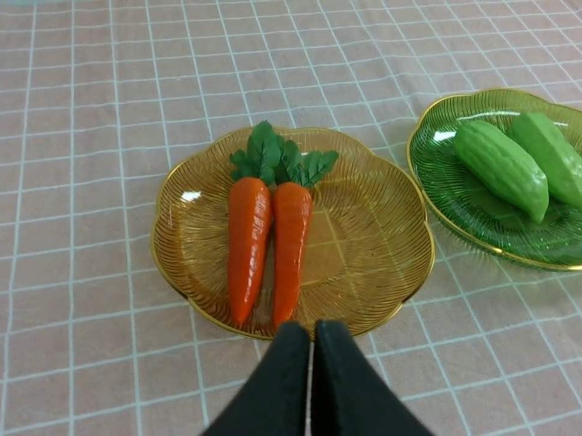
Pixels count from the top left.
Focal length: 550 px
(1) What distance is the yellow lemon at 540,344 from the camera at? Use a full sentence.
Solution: The camera can't see the yellow lemon from here.
(2) Find the amber plate and give the pixel.
Solution: 370,242
